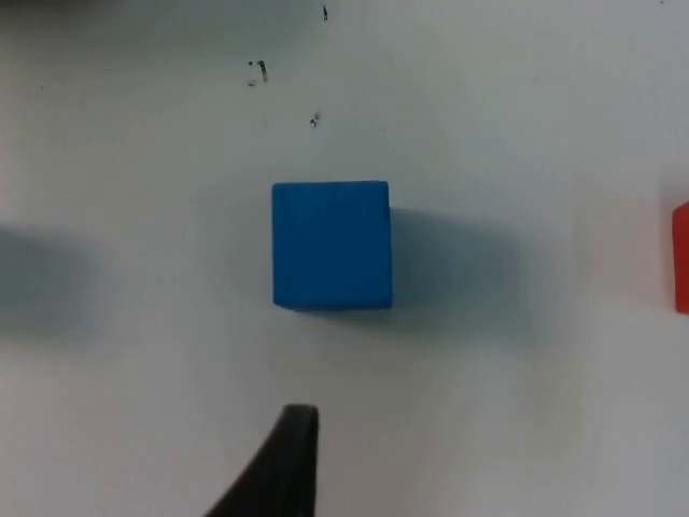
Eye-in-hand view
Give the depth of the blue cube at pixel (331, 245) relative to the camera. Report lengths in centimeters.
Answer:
around 26.4 cm
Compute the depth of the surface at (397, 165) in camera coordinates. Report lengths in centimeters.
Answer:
around 31.9 cm
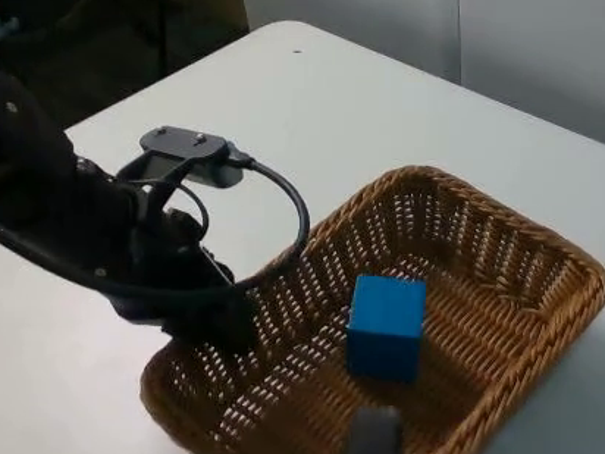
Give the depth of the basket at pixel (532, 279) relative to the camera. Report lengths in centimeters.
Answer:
around 67.0 cm
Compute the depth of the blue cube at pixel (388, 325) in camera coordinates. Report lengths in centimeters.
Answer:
around 61.1 cm
